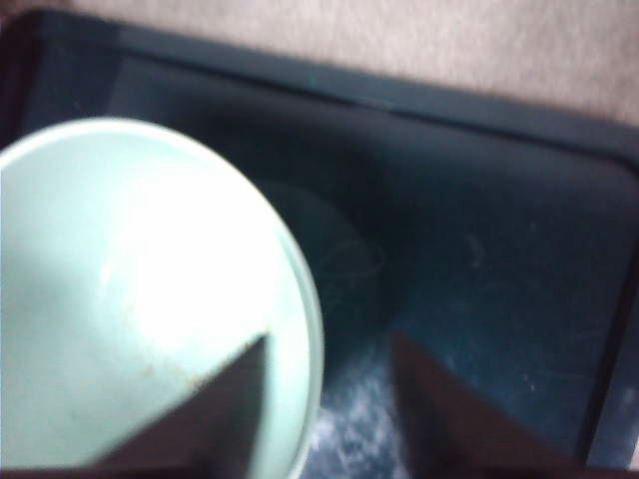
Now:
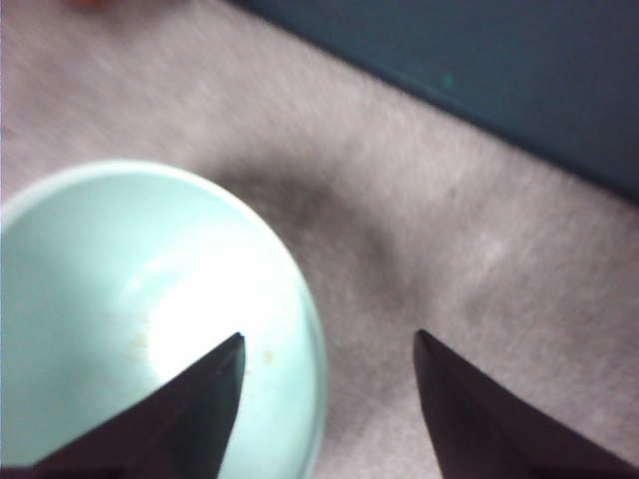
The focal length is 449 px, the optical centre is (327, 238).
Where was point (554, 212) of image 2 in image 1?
out of view
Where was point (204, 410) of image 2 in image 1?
on the gripper
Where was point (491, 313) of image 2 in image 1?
out of view
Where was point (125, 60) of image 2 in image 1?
out of view
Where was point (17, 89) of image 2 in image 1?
out of view
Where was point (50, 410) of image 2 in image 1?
out of view
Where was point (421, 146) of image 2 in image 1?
out of view
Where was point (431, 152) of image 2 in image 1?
out of view
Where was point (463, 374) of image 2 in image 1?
on the gripper
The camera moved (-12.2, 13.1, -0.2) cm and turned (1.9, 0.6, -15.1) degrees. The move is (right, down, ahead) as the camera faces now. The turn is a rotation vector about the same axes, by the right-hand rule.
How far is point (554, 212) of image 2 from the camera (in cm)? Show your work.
Same point in image 1: out of view, so can't triangulate
Depth ≈ 16.0 cm
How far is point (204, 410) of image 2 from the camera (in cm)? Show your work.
Same point in image 1: it moves with the camera, so can't triangulate
Depth ≈ 9.2 cm
